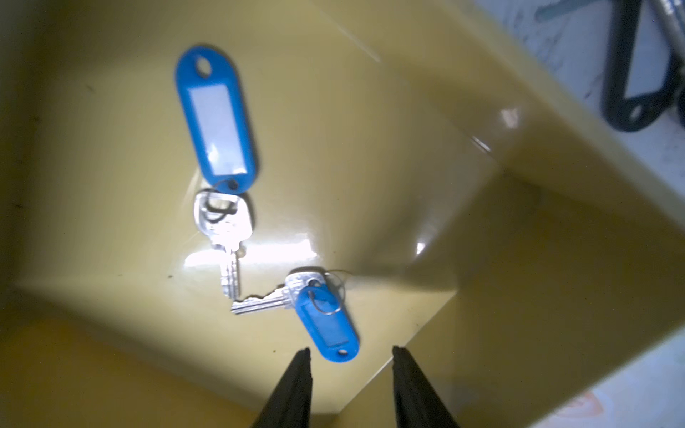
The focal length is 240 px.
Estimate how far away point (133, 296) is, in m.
0.128
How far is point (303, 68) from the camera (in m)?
0.089
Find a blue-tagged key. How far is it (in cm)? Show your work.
Location: (208, 85)
Edge pixels: (188, 127), (245, 113)
Size in pixels = sqrt((245 - 188)**2 + (127 - 113)**2) = 59 px
Real size ~ 2.2 cm
Depth = focal length * real size / size in pixels = 240 * 2.2 / 59 = 8.9 cm
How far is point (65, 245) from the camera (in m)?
0.115
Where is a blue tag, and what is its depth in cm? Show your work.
Location: (324, 320)
Edge pixels: (309, 334), (345, 313)
Size in pixels = sqrt((345 - 309)**2 + (334 - 313)**2) = 42 px
Real size ~ 2.2 cm
Depth = focal length * real size / size in pixels = 240 * 2.2 / 42 = 12.6 cm
